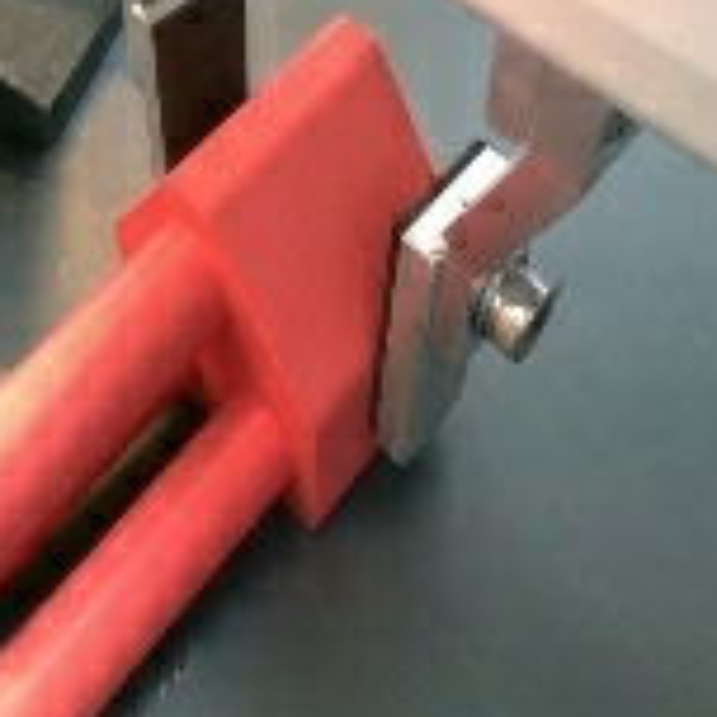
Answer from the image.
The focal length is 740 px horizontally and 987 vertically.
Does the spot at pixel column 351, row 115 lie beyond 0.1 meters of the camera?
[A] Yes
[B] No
[A] Yes
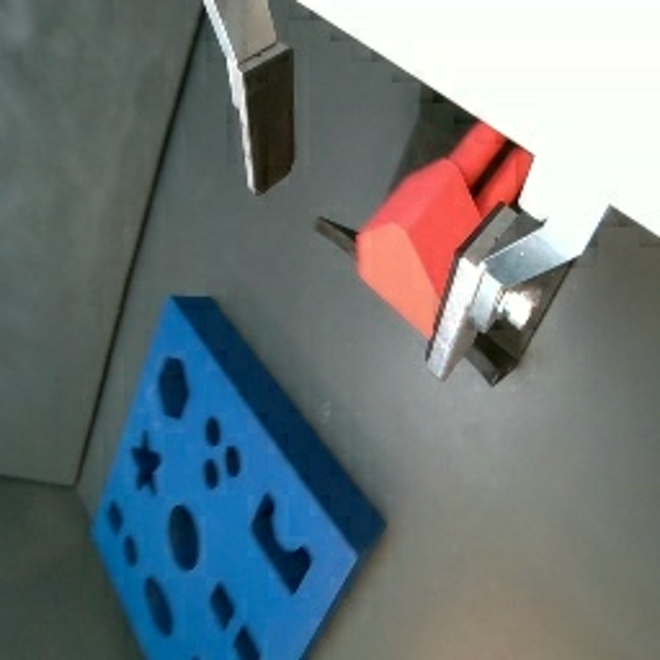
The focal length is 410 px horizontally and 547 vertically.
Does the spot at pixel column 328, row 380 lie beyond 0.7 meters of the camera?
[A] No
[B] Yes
[A] No
